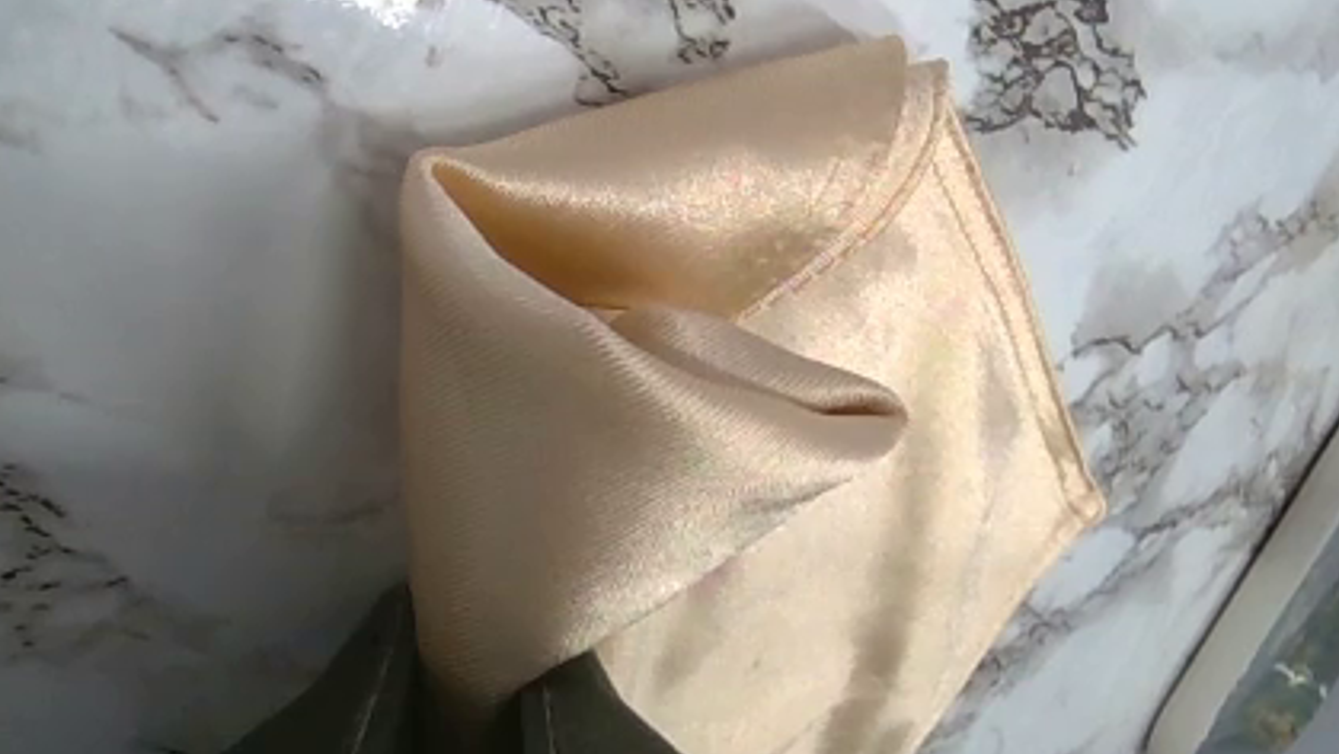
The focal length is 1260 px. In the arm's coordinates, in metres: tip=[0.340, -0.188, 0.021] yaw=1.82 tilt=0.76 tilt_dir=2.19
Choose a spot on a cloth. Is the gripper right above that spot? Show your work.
Cloth: pixel (736, 436)
Where the gripper would land: (434, 589)
Error right in the image ≈ 0.020 m
Error up in the image ≈ 0.028 m
Image right, in the arm's axes = (cos(yaw), sin(yaw)) = (cos(1.82), sin(1.82)) = (-0.247, 0.969)
Image up, in the arm's axes = (-sin(yaw), cos(yaw)) = (-0.969, -0.247)
Move = error right × image right + error up × image up = 0.020 × (-0.247, 0.969) + 0.028 × (-0.969, -0.247) = (-0.032, 0.012) m
New position = tip + move = (0.340, -0.188) + (-0.032, 0.012) = (0.308, -0.176) m
Length of the move = √((-0.032)² + 0.012²) = 0.034 m
Lined up (within 0.02 m)? 0.034 ≥ 0.02, so no
